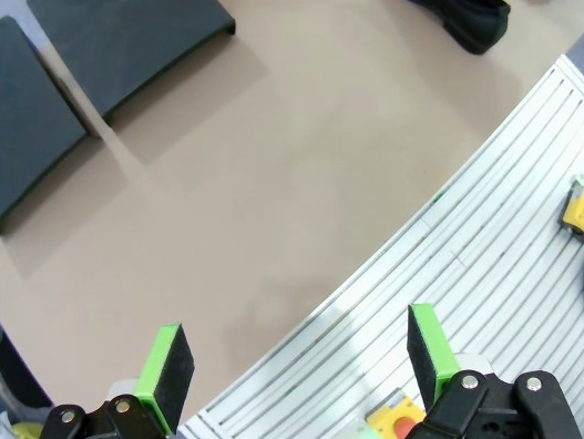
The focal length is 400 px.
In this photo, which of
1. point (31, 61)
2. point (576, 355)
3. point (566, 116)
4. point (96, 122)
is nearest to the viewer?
point (31, 61)

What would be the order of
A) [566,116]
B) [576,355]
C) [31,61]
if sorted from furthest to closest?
[566,116], [576,355], [31,61]

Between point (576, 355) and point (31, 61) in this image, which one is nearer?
point (31, 61)

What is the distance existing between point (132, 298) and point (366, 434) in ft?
1.35

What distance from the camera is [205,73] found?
1.737 feet

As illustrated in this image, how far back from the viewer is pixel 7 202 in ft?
1.43

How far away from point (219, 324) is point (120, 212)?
196mm

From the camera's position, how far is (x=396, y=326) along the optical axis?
61.0cm

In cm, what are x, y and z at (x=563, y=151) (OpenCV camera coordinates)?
(53.1, -13.0, 65.5)

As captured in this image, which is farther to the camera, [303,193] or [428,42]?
[428,42]

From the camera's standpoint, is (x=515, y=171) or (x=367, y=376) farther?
(x=515, y=171)

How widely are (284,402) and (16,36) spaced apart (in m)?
0.68

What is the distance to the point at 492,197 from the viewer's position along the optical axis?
64.1 cm

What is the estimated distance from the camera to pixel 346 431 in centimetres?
58.2

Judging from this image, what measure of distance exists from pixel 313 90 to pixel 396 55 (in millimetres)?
136

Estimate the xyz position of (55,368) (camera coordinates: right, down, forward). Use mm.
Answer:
(-326, 208, 464)

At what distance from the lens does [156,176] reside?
1.661 feet

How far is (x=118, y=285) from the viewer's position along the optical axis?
0.48m

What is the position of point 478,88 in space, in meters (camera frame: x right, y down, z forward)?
(0.275, -0.193, 0.529)

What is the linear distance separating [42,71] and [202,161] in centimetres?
25.6

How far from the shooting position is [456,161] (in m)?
0.51

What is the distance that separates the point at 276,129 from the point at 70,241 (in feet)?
1.05

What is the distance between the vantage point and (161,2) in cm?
46.0
